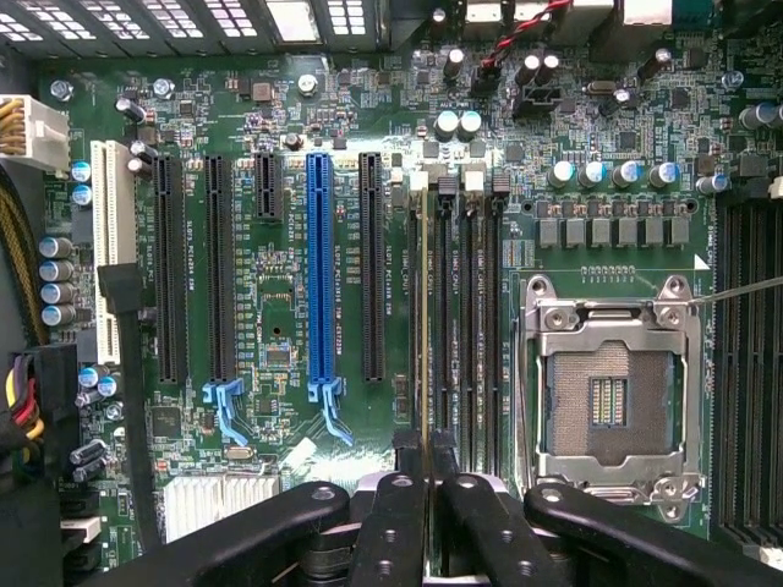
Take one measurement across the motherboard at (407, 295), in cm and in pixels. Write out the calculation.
Real span ≈ 26.8 cm
Endpoints: (56, 313), (714, 281)
Span in the image = √((714 − 56)² + (313 − 281)²) = 659 px
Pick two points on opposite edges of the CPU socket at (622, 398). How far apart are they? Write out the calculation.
Real span ≈ 6.8 cm
Endpoints: (536, 399), (700, 398)
Span in the image = √((700 − 536)² + (399 − 398)²) = 164 px
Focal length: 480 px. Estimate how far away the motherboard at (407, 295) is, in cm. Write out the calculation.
Distance = focal length × real span / span in the image = 480 × 26.8 / 659 = 19.5 cm
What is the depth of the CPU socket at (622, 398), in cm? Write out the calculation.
Distance = focal length × real span / span in the image = 480 × 6.8 / 164 = 19.9 cm
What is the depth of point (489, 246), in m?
0.19
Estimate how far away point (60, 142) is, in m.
0.19
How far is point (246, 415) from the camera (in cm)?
20.0
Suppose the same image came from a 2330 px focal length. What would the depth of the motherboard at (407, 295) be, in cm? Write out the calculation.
Distance = focal length × real span / span in the image = 2330 × 26.8 / 659 = 94.8 cm
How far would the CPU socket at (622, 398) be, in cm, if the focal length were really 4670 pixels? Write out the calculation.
Distance = focal length × real span / span in the image = 4670 × 6.8 / 164 = 193.6 cm
